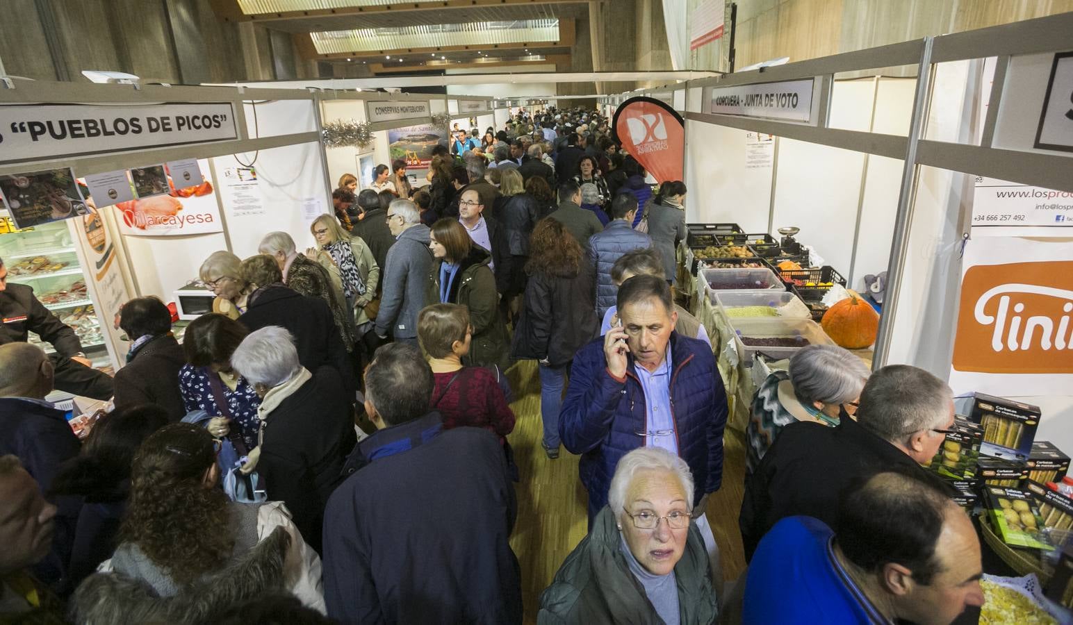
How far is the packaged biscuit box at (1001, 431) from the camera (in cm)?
204.3
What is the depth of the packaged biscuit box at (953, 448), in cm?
203.5
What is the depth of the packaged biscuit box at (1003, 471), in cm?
196.5
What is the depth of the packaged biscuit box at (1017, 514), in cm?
180.4
